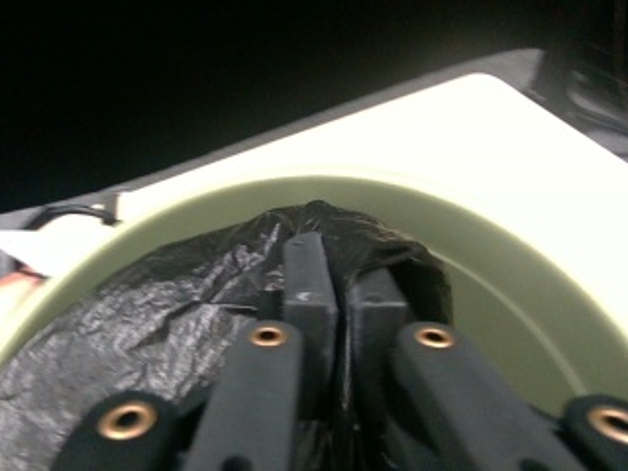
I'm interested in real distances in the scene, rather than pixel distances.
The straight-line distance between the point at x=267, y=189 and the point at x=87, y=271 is 8.3 centimetres.
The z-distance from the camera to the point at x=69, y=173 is 118.4 centimetres.
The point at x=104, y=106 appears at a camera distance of 108.7 centimetres.
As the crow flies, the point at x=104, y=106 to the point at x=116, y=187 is 28.1 centimetres.
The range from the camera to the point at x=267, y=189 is 18.9 centimetres.
